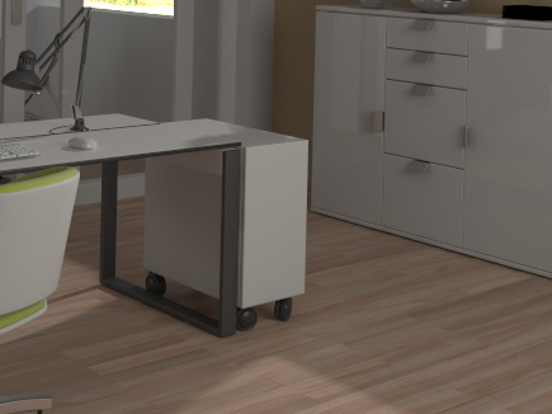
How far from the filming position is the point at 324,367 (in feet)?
12.8

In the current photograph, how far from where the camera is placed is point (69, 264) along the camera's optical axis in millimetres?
4974

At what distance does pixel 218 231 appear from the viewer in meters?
4.18

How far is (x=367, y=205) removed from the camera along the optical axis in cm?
571

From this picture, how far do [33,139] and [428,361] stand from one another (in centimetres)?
156

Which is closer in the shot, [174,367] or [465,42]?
[174,367]

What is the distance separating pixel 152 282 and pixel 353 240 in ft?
4.24

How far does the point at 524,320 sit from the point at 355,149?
1.57 m

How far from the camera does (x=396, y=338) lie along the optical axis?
419 cm

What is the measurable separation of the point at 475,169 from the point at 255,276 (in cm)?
147

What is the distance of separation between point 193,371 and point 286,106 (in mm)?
3045

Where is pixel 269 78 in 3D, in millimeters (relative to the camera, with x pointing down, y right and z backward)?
(-760, -37, -6684)

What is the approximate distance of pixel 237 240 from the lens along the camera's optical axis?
4.09 m

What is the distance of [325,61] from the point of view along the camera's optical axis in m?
5.80

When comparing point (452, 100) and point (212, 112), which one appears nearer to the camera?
point (452, 100)

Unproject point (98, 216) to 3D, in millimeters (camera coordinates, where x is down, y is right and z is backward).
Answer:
(45, -907, -5828)

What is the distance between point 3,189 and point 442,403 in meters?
1.63

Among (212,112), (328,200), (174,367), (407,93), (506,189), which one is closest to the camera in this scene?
(174,367)

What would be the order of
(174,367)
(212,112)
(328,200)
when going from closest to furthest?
(174,367), (328,200), (212,112)

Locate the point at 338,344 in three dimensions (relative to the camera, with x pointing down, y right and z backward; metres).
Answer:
(0.47, 0.22, -4.11)

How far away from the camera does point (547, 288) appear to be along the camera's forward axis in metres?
4.83

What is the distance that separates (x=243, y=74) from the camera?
6.61m

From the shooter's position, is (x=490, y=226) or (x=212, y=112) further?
(x=212, y=112)
